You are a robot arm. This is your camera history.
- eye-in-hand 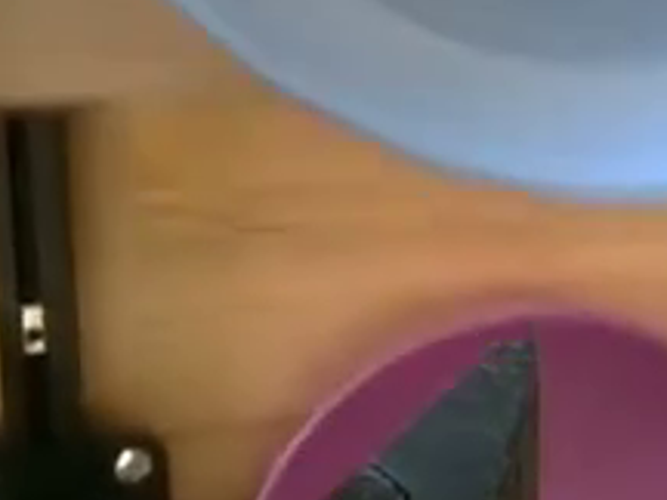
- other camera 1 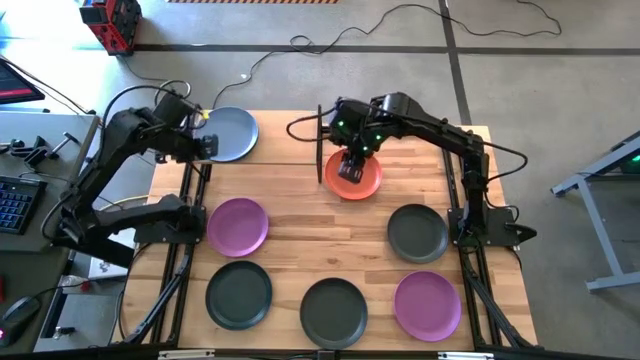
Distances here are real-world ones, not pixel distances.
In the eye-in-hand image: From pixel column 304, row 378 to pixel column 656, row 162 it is 197 millimeters.
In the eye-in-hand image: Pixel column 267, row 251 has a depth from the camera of 338 millimeters.
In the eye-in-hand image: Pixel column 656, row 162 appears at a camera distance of 169 millimeters.
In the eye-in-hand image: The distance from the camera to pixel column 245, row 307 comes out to 340 millimeters.
